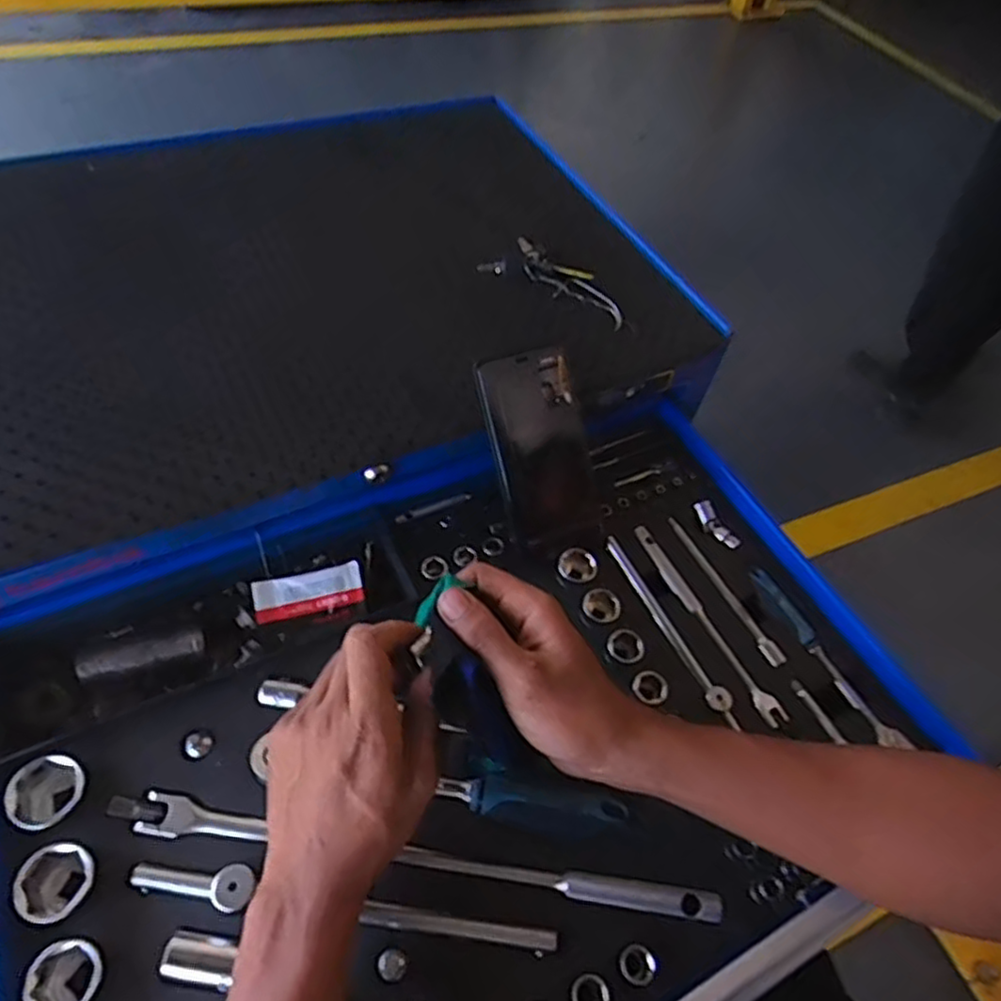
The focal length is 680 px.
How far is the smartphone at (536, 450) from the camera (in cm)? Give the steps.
Edges: (517, 354), (561, 549)
Real span across the view ≈ 15.8 cm
Apparent span = √((561 - 517)² + (549 - 354)²) = 200 px
Distance = focal length × real span / apparent span = 680 × 15.8 / 200 = 53.7 cm
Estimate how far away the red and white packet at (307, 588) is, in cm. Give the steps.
Edges: (253, 606), (362, 582)
Real span across the view ≈ 8.5 cm
Apparent span = √((362 - 253)² + (606 - 582)²) = 112 px
Distance = focal length × real span / apparent span = 680 × 8.5 / 112 = 51.6 cm
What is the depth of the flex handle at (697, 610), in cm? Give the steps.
Edges: (635, 529), (783, 727)
Real span across the view ≈ 19.5 cm
Apparent span = √((783 - 635)² + (727 - 529)²) = 247 px
Distance = focal length × real span / apparent span = 680 × 19.5 / 247 = 53.7 cm
